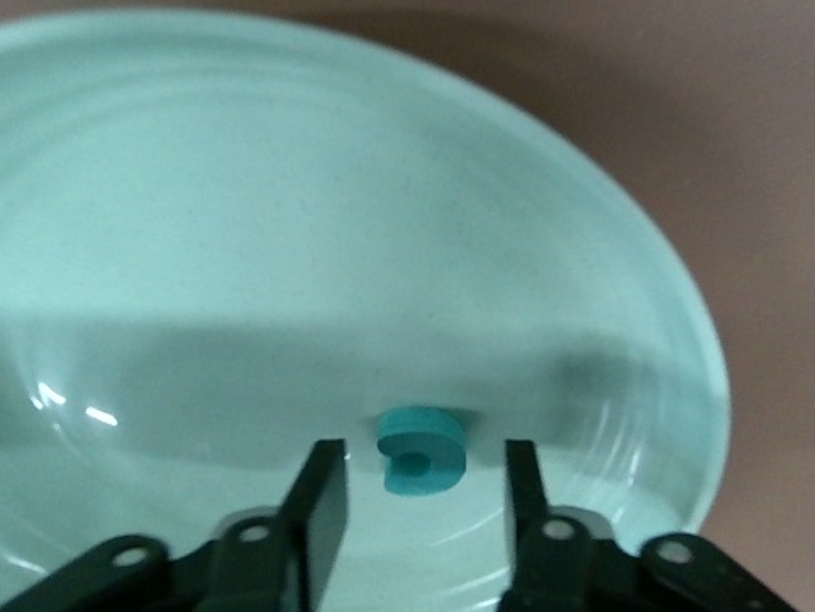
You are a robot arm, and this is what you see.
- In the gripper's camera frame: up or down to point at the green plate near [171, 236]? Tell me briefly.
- Move up in the image.
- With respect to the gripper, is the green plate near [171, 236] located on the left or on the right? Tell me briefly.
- Easy: left.
